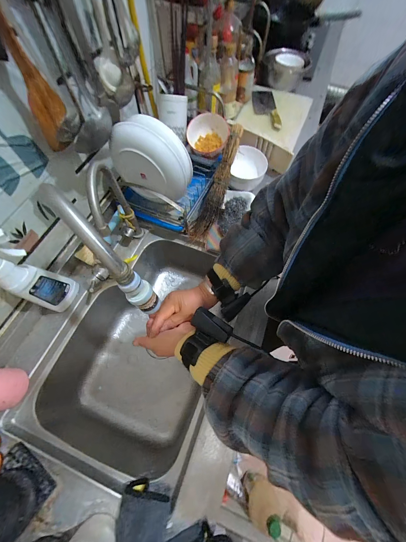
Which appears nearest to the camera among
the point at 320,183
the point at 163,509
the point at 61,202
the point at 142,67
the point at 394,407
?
the point at 394,407

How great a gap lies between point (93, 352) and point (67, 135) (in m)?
0.602

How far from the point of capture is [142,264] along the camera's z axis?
71.8cm

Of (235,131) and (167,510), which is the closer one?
(167,510)

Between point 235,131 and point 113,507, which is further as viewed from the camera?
point 235,131

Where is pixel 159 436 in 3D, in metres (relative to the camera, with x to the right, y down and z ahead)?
(-0.121, 0.461, 0.590)

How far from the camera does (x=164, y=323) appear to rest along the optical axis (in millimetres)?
405

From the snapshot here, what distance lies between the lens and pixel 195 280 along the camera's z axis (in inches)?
30.63

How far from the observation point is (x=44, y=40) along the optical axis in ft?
1.113

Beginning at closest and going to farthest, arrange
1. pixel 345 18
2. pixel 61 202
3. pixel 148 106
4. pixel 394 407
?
pixel 394 407
pixel 61 202
pixel 148 106
pixel 345 18

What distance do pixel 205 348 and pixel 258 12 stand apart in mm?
1493

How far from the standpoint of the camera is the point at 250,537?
73.4 centimetres

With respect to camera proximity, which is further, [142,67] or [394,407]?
[142,67]

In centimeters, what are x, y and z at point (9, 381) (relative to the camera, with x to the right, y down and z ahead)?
(-39.7, 22.6, 43.2)

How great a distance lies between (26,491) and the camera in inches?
14.97

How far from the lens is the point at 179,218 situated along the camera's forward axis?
661 mm

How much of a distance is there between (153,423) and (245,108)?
48.07 inches

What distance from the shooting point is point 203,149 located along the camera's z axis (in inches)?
28.04

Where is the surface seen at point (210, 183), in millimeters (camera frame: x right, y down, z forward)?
(23, -278, 668)

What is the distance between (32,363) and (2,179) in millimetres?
407

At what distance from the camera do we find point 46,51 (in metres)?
0.357

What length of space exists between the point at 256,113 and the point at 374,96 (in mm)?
936

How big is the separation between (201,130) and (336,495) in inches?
33.40
